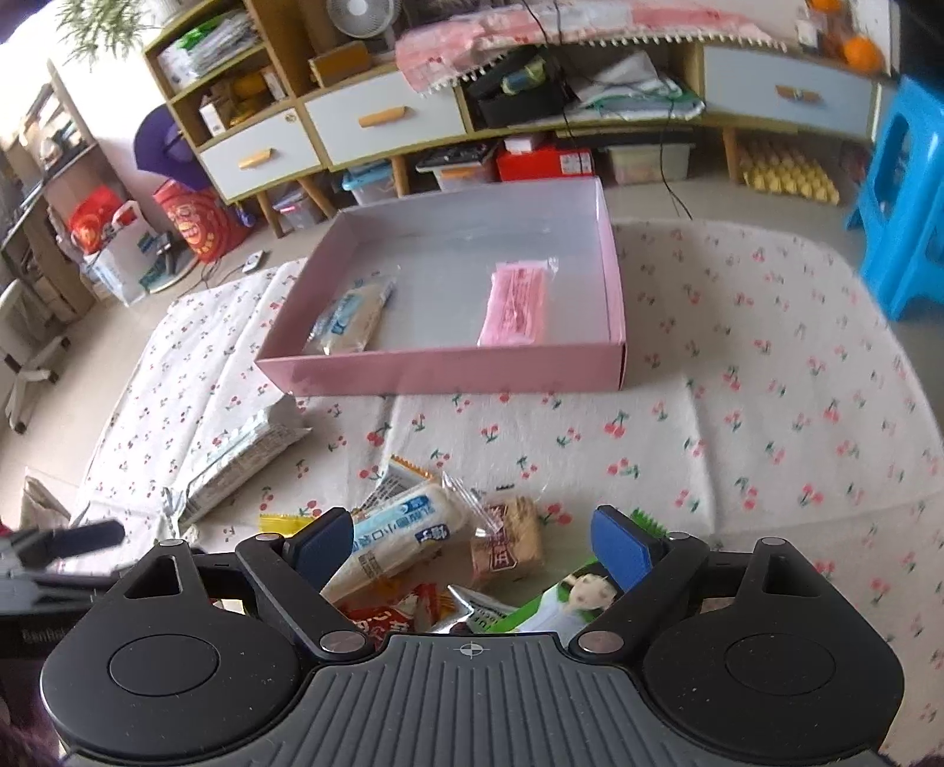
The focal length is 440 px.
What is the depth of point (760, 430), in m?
0.220
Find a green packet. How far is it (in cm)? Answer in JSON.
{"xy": [575, 600], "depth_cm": 15.5}
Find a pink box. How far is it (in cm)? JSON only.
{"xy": [443, 243], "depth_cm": 38.5}
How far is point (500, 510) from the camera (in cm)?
21.5
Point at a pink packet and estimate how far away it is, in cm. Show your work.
Position in the image: (519, 286)
Edge pixels: (489, 299), (544, 308)
Size in the image = sqrt((544 - 489)^2 + (308 - 299)^2) = 56 px
Physical size ≈ 3.8 cm
Depth = focal length * physical size / size in the image = 440 * 3.8 / 56 = 29.9 cm
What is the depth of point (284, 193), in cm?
110.3
